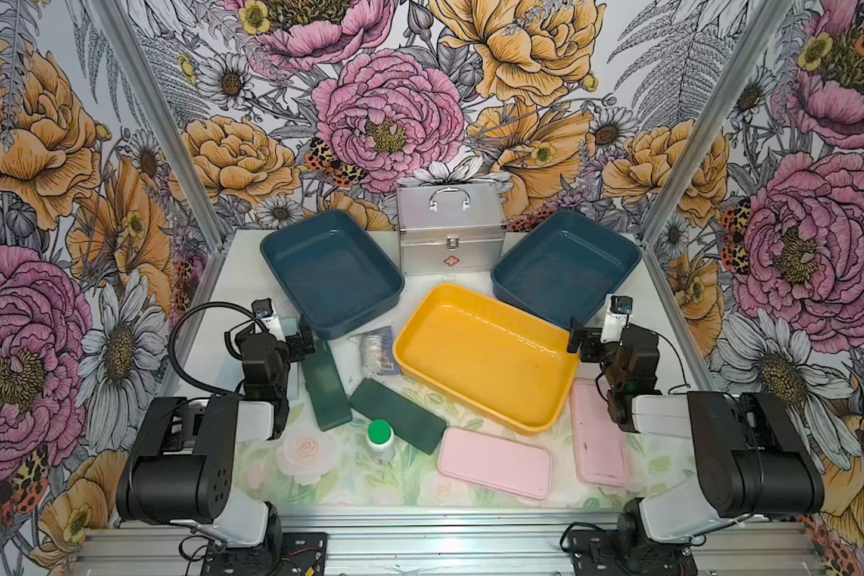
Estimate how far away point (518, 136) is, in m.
1.046
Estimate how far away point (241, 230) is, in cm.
126.3
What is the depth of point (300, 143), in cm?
105.9
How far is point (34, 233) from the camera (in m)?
0.672
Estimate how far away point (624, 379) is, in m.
0.745
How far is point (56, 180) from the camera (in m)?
0.714
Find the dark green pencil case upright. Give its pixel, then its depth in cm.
(331, 407), 91.4 cm
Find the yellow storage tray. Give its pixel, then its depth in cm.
(451, 338), 102.7 cm
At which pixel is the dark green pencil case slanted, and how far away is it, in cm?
(419, 428), 88.2 cm
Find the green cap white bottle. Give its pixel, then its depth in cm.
(380, 433), 79.2 cm
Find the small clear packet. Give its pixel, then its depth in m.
(379, 356), 0.965 m
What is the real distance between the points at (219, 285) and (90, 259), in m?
0.362
